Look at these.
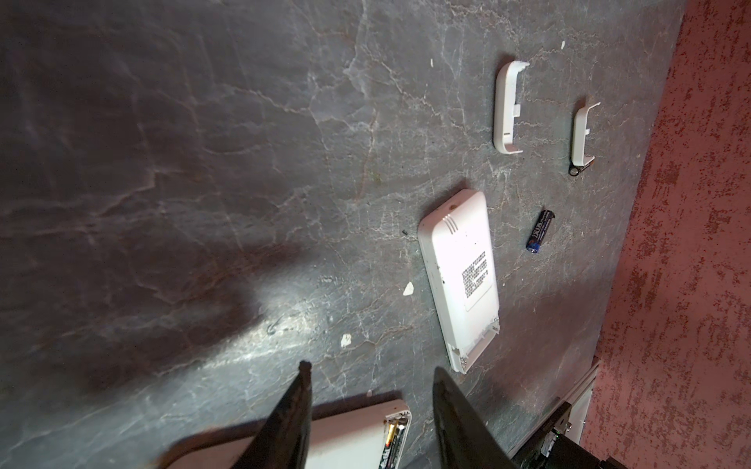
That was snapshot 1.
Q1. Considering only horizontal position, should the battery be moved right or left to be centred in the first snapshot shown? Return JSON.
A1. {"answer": "left"}

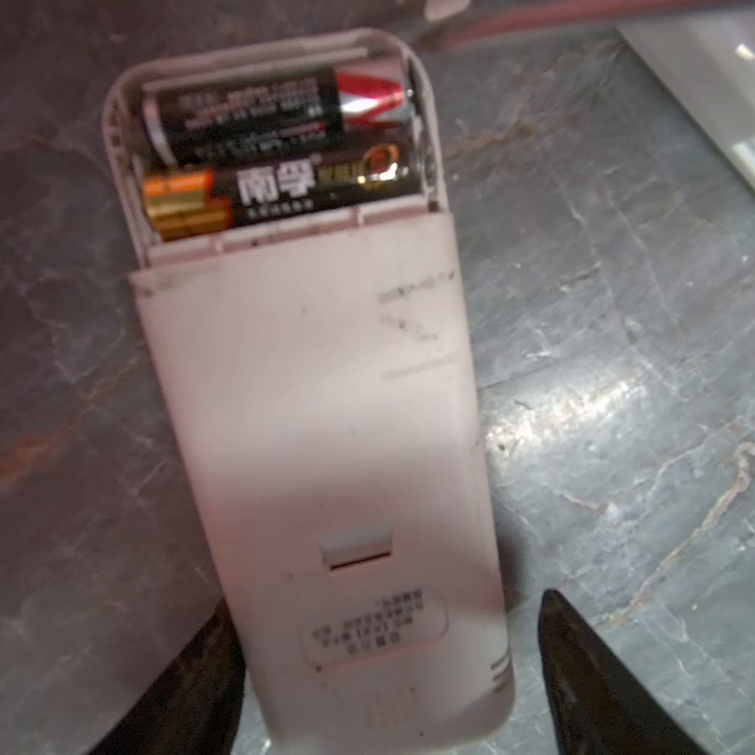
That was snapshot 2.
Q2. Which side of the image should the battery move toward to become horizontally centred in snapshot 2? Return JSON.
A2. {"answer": "right"}

